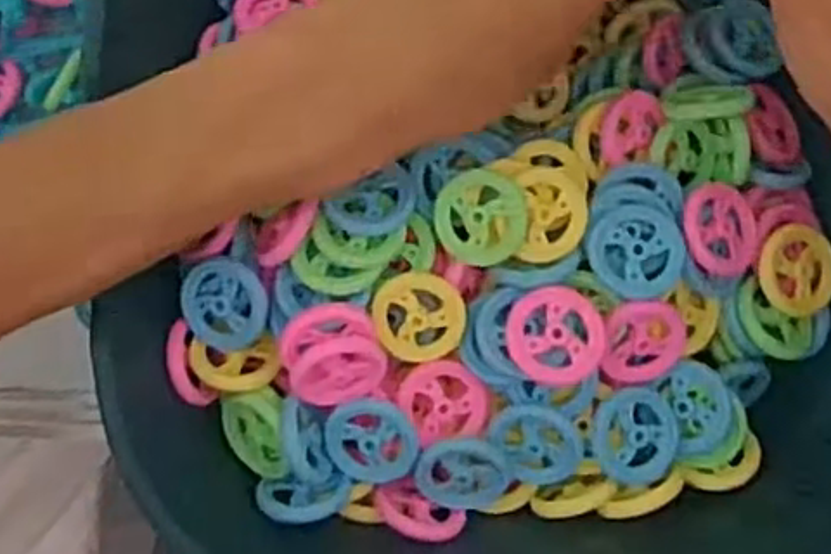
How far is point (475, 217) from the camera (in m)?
0.318
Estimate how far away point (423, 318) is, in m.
0.321
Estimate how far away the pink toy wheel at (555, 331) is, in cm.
31.3
